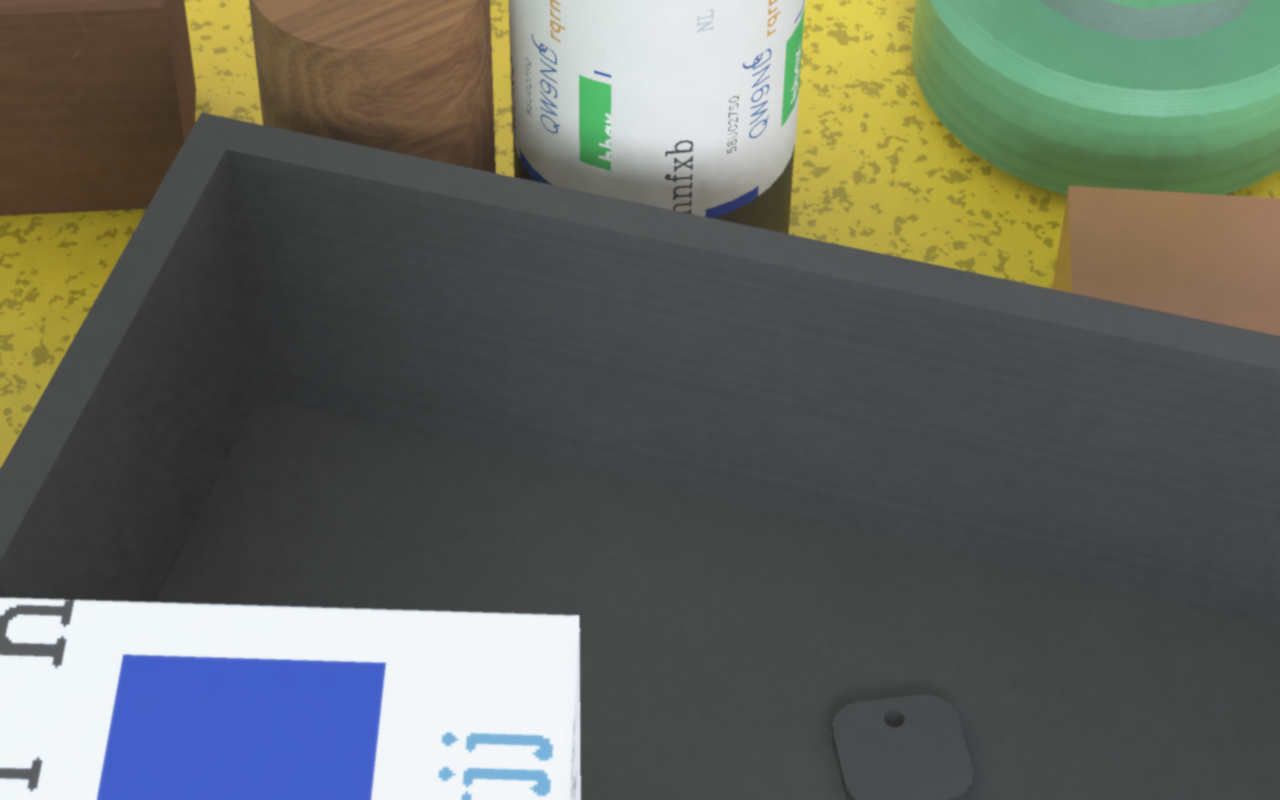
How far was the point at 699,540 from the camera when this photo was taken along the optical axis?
0.603 m

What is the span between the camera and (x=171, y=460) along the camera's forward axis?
0.582 metres

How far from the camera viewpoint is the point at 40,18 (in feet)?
2.047

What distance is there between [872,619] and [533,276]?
0.096 meters

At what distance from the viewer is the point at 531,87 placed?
600 millimetres

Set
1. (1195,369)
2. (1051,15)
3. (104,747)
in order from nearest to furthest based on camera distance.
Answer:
1. (104,747)
2. (1195,369)
3. (1051,15)

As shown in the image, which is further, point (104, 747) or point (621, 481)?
point (621, 481)

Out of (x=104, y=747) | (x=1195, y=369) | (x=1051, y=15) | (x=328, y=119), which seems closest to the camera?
(x=104, y=747)

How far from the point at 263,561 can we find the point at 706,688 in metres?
0.094

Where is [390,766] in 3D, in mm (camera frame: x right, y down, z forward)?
(-25, 36, 296)

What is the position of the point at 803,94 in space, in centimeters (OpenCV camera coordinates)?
(3.8, -7.2, 69.7)

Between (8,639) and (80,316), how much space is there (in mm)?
348

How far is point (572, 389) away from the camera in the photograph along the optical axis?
59.7 cm

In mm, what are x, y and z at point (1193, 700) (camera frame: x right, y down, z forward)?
(107, 58, 578)

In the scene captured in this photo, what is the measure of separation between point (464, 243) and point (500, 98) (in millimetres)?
127

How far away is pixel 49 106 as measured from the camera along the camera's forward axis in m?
0.642

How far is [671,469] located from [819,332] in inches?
2.24

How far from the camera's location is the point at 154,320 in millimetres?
555

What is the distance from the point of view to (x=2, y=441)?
0.623m

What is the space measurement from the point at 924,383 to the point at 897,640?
0.178ft

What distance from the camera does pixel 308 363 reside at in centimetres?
61.4

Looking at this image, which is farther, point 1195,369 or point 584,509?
point 584,509

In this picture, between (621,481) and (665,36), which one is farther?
(621,481)
